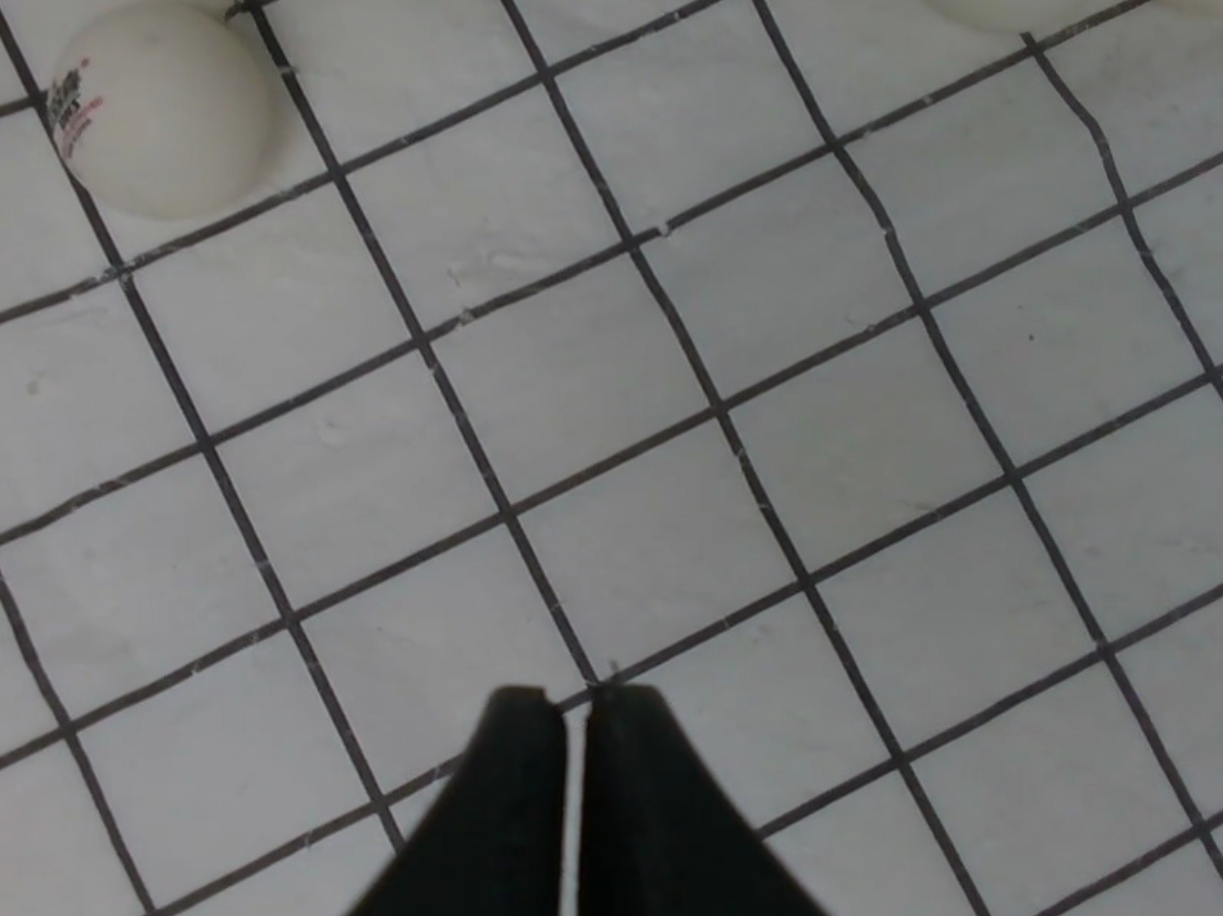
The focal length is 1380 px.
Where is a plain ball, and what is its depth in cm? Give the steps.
Position in the image: (161, 91)
Edge pixels: (55, 76), (268, 143)
Apparent size = sqrt((268 - 55)**2 + (143 - 76)**2) = 223 px
Real size ~ 3.9 cm
Distance = focal length * real size / apparent size = 1380 * 3.9 / 223 = 24.1 cm
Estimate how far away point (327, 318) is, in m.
0.276
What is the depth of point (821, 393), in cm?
27.8
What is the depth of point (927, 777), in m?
0.271
